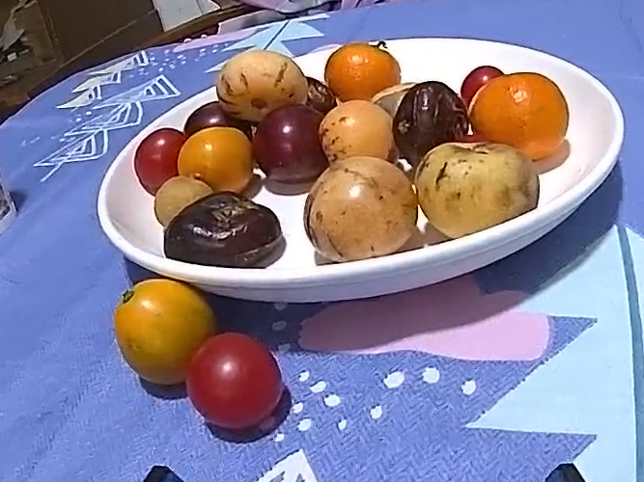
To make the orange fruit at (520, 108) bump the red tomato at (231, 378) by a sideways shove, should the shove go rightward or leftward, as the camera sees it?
leftward

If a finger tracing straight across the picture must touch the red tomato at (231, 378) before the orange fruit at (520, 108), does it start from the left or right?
left

